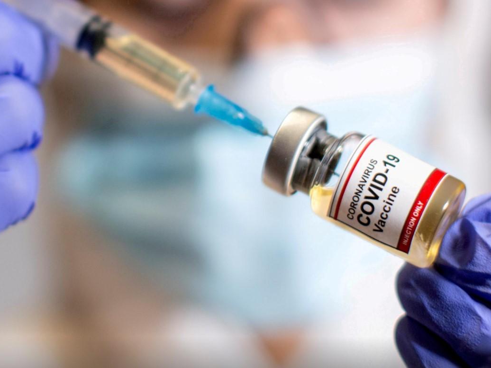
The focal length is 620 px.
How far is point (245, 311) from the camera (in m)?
0.259
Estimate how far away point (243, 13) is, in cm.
23.0
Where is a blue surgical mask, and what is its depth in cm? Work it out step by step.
Location: (226, 193)
Endpoints: (128, 256), (433, 78)
Span in the image = √((433 − 128)² + (256 − 78)²) = 353 px
Physical span ≈ 13.7 cm
Depth = focal length × physical span / span in the image = 620 × 13.7 / 353 = 24.1 cm
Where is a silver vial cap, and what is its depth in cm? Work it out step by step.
Location: (290, 148)
Endpoints: (271, 188), (307, 109)
Span in the image = √((307 − 271)² + (188 − 109)²) = 87 px
Physical span ≈ 2.1 cm
Depth = focal length × physical span / span in the image = 620 × 2.1 / 87 = 15.0 cm
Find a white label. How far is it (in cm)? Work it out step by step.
Location: (384, 192)
Endpoints: (380, 241), (387, 144)
Span in the image = √((387 − 380)² + (241 − 144)²) = 97 px
Physical span ≈ 2.3 cm
Depth = focal length × physical span / span in the image = 620 × 2.3 / 97 = 14.7 cm
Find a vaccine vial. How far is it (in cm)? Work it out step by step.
Location: (364, 186)
Endpoints: (272, 140), (447, 228)
Span in the image = √((447 − 272)² + (228 − 140)²) = 196 px
Physical span ≈ 4.6 cm
Depth = focal length × physical span / span in the image = 620 × 4.6 / 196 = 14.6 cm
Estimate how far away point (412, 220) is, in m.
0.142
